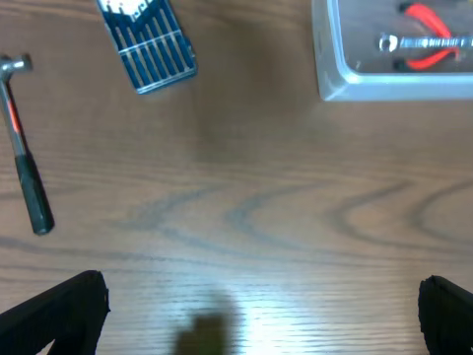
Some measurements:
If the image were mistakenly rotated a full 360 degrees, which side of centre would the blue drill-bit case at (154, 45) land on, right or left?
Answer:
left
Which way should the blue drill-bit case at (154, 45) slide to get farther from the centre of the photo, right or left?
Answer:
left
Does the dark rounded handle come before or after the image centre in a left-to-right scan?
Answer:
before
